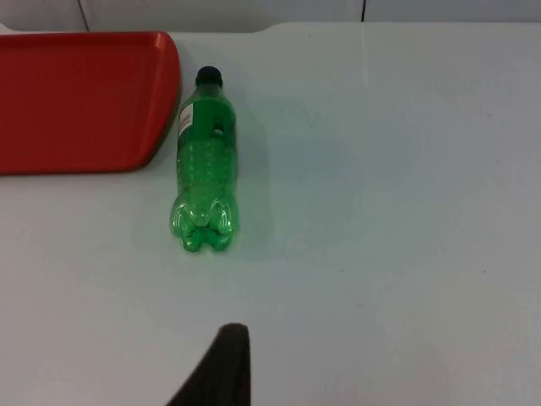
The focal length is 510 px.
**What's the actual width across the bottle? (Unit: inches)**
~2.3 in

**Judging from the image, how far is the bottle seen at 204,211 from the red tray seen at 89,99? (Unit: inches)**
~10.7 in

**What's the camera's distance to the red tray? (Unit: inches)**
~24.6 in

